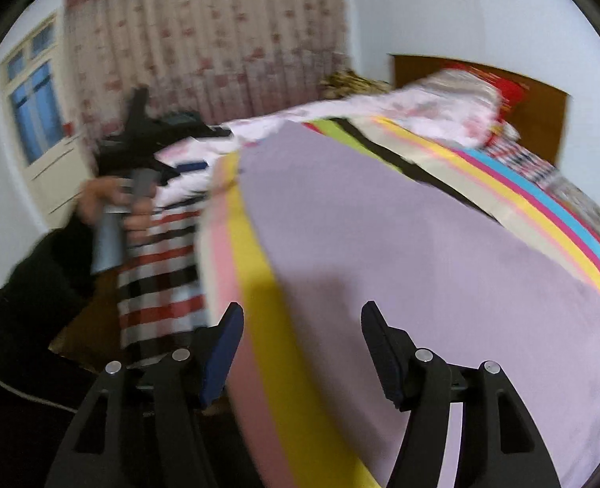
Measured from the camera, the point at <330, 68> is 177.5 cm away.
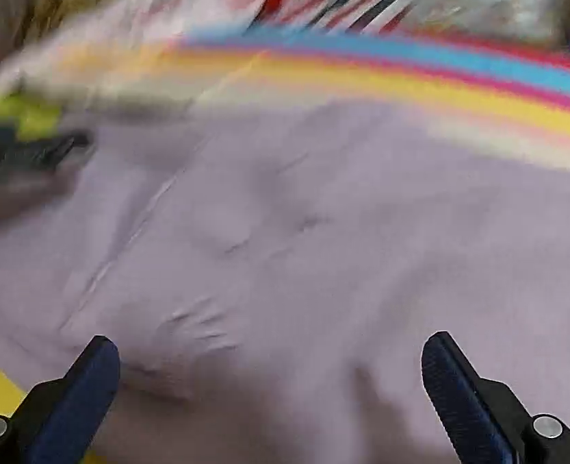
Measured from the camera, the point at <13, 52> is 173.9 cm away.
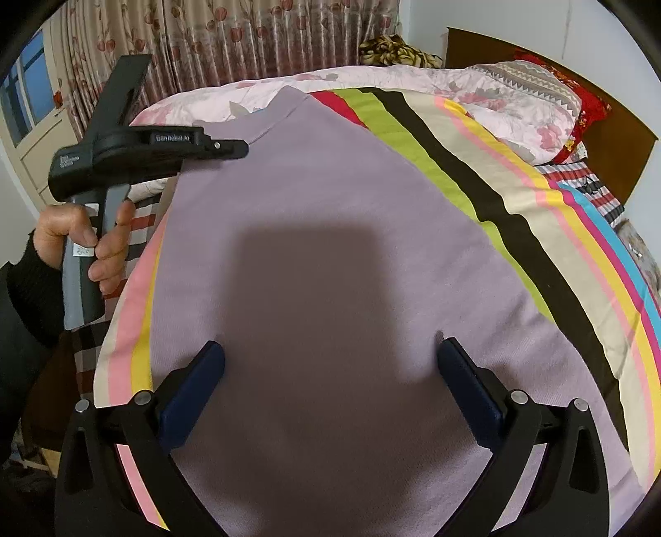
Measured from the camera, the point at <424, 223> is 14.7 cm away.
